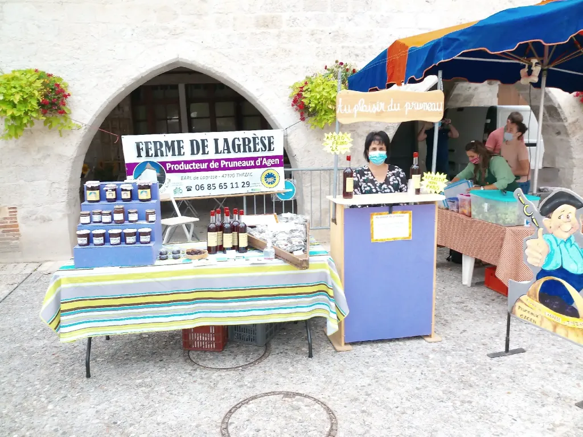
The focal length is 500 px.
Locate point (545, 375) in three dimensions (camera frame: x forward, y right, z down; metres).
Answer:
(3.63, 1.86, 1.14)

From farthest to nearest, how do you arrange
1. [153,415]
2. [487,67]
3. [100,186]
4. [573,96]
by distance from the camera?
[573,96]
[487,67]
[100,186]
[153,415]

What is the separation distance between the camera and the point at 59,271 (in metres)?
3.69

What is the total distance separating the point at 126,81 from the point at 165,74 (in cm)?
534

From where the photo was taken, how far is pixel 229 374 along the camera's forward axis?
374 cm

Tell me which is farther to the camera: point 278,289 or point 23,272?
point 23,272

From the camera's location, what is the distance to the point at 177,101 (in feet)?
41.5

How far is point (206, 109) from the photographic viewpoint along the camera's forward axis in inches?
506

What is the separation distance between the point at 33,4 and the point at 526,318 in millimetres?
6789

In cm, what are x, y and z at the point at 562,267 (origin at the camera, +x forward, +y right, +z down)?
(335, 182, 33)

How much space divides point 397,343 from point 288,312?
104 centimetres

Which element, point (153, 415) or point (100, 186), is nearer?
point (153, 415)

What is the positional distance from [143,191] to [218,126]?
9.44 m

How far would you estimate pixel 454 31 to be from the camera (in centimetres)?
450

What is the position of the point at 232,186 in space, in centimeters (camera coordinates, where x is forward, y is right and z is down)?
(657, -78, -42)

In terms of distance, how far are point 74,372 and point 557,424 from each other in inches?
134

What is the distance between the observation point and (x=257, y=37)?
272 inches

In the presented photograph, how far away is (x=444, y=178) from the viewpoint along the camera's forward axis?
4.02 meters

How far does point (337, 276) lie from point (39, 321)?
3.01m

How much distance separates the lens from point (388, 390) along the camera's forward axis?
348 centimetres

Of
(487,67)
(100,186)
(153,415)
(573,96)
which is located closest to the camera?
(153,415)

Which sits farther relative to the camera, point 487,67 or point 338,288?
point 487,67

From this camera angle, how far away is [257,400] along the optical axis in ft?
11.1
